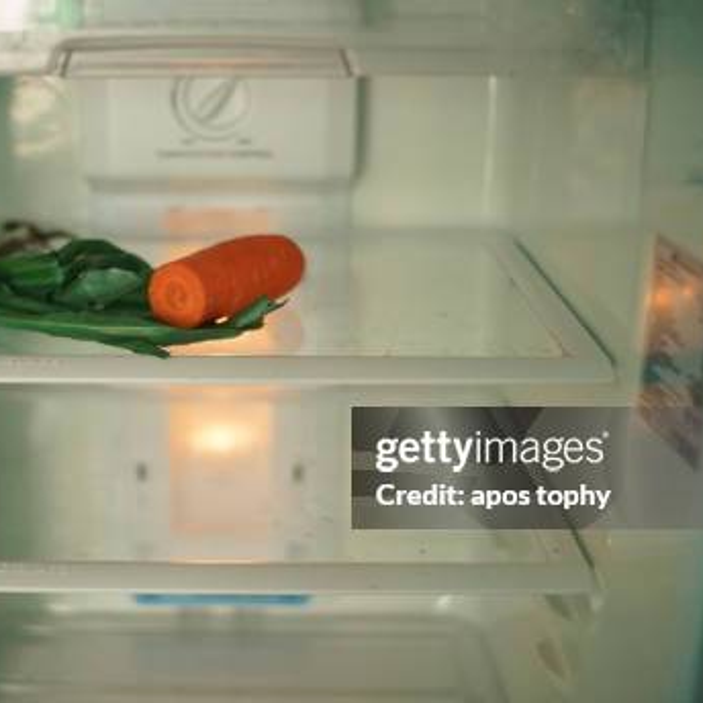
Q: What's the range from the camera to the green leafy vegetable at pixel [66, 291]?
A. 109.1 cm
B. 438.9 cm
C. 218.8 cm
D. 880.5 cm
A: A
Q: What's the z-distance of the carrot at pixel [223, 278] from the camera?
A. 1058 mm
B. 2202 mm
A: A
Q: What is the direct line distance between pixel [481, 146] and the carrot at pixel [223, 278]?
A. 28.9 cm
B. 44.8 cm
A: A
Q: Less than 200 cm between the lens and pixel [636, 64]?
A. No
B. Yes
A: B
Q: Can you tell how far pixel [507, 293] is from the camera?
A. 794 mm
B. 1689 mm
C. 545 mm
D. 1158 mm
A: D
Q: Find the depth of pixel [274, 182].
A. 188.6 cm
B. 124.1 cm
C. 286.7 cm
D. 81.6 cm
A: B
